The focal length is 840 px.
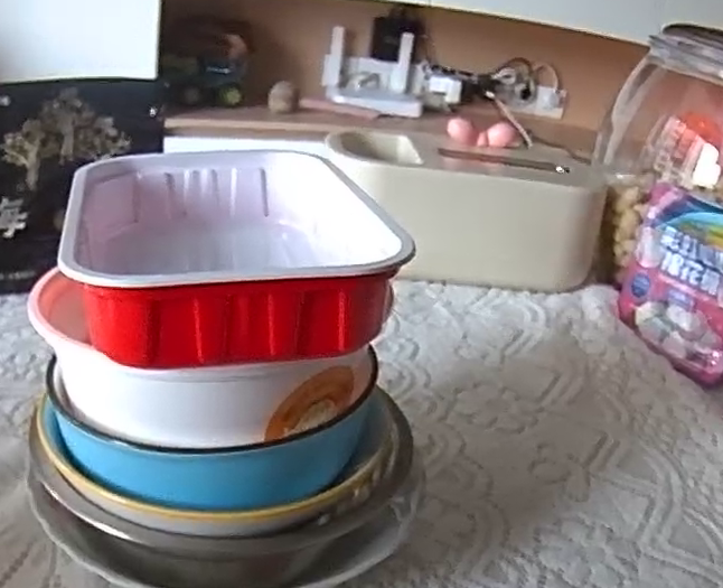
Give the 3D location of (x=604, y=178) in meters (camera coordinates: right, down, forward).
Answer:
(0.221, -0.112, 0.746)

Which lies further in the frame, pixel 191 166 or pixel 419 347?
pixel 419 347

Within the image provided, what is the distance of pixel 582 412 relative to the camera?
21.68 inches

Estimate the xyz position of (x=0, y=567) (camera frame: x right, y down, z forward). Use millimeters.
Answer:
(-169, 121, 349)

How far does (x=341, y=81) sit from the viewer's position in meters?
2.166

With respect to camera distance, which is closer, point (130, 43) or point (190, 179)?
point (190, 179)

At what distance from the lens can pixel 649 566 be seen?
0.411m

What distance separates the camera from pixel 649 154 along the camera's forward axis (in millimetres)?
730

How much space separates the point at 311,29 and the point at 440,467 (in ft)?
5.941

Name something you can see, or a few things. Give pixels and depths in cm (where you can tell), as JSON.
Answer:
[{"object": "lace cloth", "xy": [561, 447]}, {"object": "white bowl", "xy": [202, 402], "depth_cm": 28.8}, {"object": "pink candy bag", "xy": [695, 279], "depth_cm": 64.1}, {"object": "red foil tray", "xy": [223, 258]}, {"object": "beige tissue box", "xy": [482, 211], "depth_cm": 69.0}, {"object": "steel bowl", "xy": [223, 553], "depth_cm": 30.3}]

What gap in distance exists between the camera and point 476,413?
0.530 meters

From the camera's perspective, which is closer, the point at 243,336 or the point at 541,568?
the point at 243,336

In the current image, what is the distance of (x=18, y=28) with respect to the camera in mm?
1666

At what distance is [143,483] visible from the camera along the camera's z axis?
0.301 meters

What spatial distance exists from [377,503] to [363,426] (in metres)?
0.033

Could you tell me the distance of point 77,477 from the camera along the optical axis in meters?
0.306

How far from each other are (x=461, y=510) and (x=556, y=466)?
3.23 inches

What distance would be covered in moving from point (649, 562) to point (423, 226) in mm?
357
